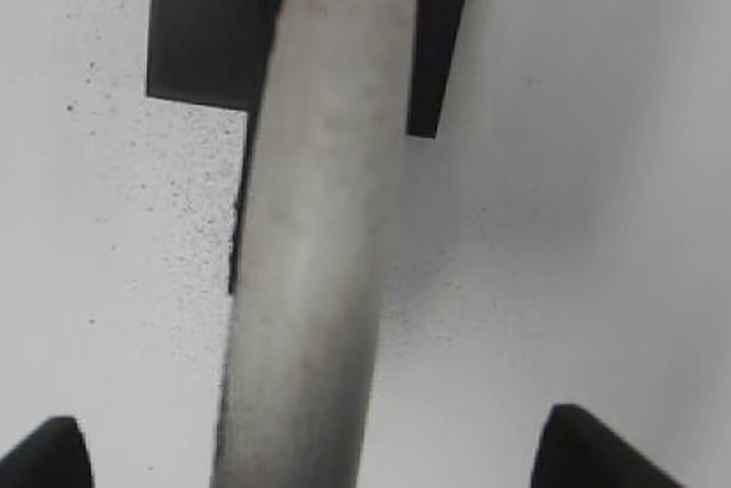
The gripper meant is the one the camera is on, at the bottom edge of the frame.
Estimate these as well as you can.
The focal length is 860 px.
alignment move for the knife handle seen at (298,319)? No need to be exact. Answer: Go 0 cm left and 3 cm up.
